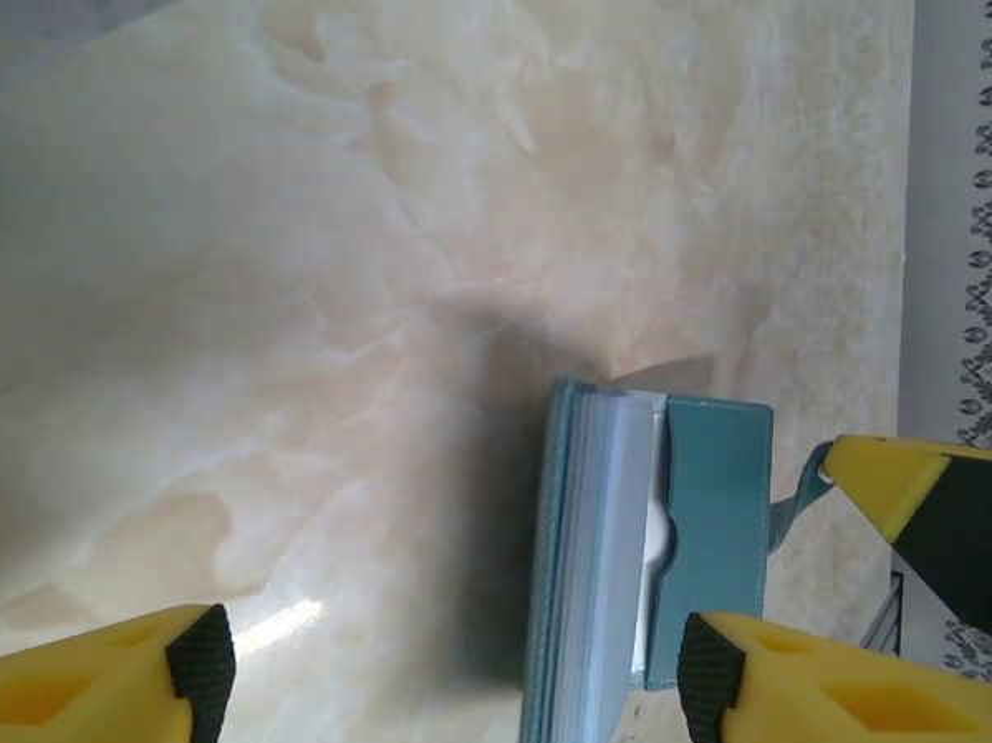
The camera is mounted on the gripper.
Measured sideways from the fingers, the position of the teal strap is 140 mm to the right.
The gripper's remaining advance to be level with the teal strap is 145 mm.
